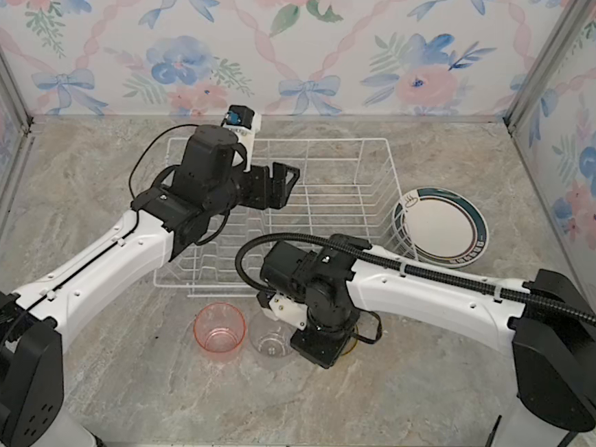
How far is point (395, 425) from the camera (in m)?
0.810
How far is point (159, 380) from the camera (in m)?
0.852
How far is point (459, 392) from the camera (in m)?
0.844
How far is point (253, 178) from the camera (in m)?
0.736
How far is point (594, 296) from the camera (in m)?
0.992
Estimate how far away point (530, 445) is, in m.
0.582
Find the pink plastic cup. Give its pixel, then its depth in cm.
(219, 327), 90.1 cm
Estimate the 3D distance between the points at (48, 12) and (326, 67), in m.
0.604
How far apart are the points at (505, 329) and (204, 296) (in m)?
0.573
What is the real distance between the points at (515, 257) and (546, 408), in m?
0.579
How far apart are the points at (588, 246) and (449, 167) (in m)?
0.302
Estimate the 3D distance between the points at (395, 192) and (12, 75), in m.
0.867
